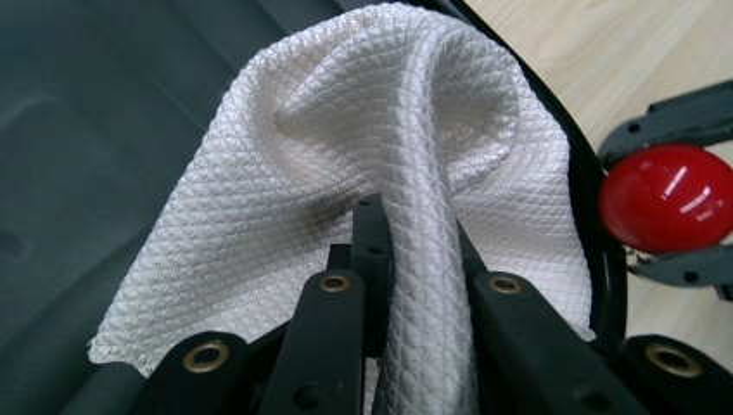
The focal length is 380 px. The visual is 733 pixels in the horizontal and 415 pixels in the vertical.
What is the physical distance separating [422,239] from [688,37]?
35.0 cm

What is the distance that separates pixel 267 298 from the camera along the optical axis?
0.156 meters

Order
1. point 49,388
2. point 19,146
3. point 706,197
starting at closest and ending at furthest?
point 706,197, point 49,388, point 19,146

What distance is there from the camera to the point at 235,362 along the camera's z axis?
5.9 centimetres

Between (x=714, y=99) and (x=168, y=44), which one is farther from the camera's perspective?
(x=168, y=44)

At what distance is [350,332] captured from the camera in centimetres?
6.1

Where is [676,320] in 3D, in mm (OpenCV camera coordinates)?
(188, 68, 225)

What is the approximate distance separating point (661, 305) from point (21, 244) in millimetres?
375

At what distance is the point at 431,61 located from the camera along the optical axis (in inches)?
3.74

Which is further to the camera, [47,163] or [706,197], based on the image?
[47,163]

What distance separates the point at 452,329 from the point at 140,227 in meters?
0.208

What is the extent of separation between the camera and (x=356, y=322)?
6.3cm

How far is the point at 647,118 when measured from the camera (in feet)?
0.352

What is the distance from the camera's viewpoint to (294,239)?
15.3 centimetres

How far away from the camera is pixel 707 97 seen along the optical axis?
9.7cm

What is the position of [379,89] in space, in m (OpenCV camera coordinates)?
(0.004, -0.034, 0.108)

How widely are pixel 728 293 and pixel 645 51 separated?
26.8 cm

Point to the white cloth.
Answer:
[381, 182]
